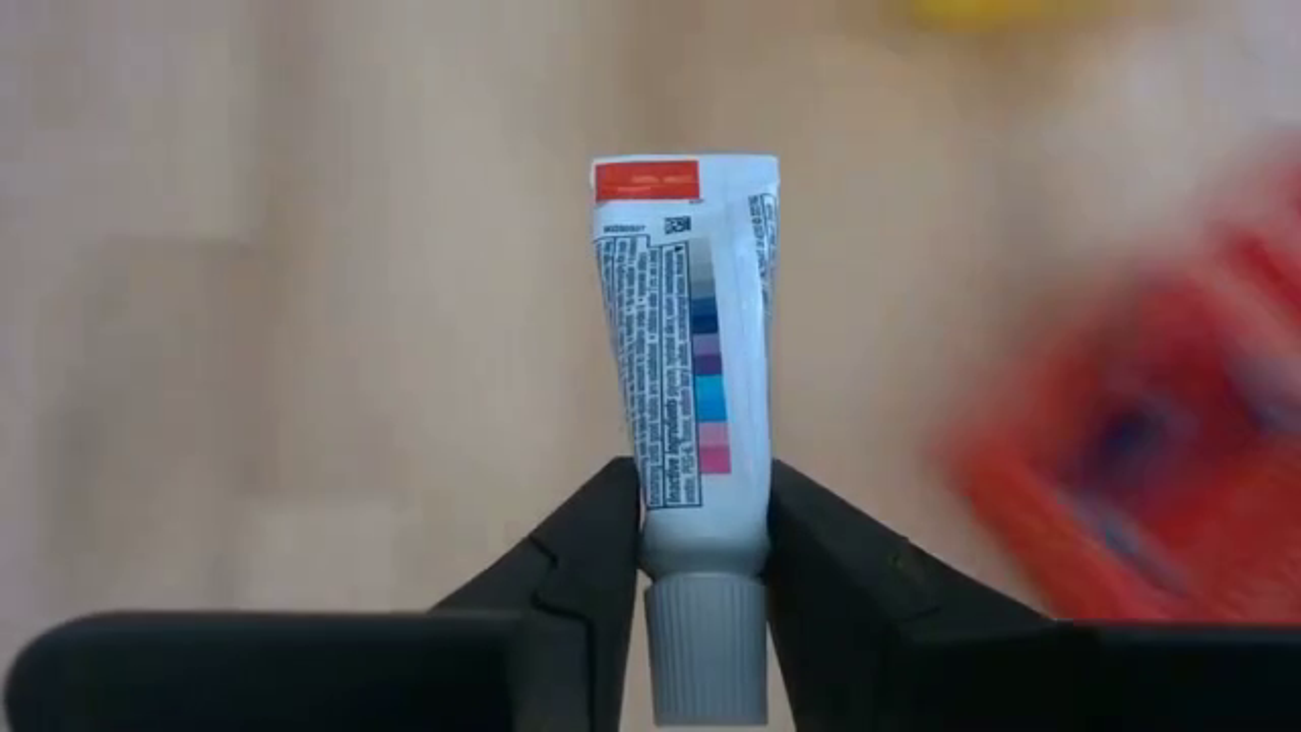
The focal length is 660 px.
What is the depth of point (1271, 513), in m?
0.222
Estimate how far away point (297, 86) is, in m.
0.205
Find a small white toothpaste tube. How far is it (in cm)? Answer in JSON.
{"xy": [684, 212], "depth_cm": 8.9}
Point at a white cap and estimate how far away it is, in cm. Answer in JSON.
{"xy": [706, 608], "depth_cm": 8.4}
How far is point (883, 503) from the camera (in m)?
0.207
